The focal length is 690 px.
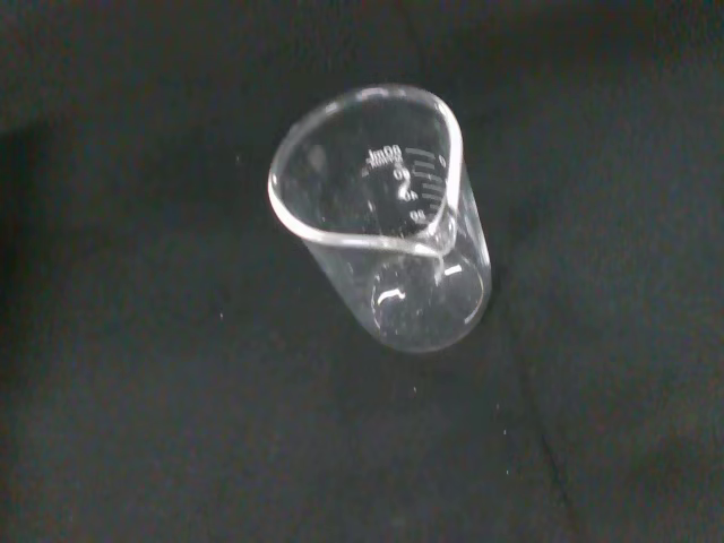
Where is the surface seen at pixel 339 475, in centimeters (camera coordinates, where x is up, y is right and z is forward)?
(-6.5, -0.8, 22.2)

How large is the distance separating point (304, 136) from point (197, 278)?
103mm

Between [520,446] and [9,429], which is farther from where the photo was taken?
[9,429]

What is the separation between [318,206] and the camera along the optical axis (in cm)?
20.5

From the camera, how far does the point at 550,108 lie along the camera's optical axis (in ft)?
0.888

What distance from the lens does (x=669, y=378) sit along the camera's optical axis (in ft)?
0.686

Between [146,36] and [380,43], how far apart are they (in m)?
0.132

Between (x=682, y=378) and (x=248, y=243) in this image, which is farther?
(x=248, y=243)

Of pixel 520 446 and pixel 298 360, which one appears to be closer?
pixel 520 446

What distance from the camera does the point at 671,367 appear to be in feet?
0.691

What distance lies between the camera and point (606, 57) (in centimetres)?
27.5

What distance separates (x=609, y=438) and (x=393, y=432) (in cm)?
6.6

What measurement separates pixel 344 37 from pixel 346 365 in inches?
6.45

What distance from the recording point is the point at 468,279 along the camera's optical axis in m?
0.212

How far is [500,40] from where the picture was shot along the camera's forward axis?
0.968 feet

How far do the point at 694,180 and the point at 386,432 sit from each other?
0.136 m

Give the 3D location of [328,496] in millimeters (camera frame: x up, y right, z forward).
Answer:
(-71, -12, 220)

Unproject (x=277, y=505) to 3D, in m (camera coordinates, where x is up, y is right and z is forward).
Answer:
(-0.075, -0.028, 0.223)

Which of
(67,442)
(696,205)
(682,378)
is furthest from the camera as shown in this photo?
(67,442)

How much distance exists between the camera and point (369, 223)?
0.749 ft

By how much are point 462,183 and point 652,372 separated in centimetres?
8.9

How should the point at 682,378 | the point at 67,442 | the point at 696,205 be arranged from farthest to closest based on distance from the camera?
the point at 67,442, the point at 696,205, the point at 682,378

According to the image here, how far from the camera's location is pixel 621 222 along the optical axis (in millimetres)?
238
